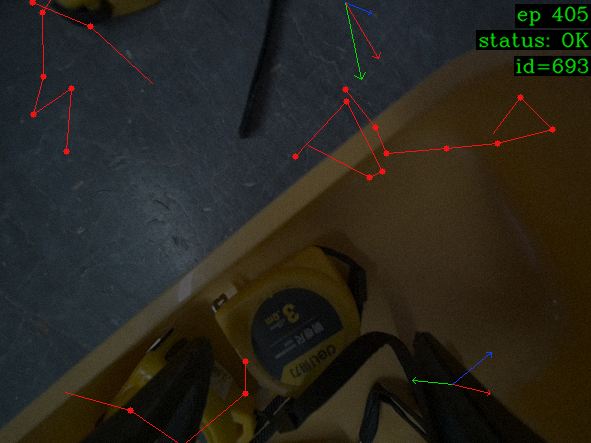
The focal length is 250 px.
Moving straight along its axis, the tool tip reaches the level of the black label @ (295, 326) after 0.010m.
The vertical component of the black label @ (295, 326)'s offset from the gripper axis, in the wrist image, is 0.003m up.
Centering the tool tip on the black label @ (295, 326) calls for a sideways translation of 0.007m to the left.
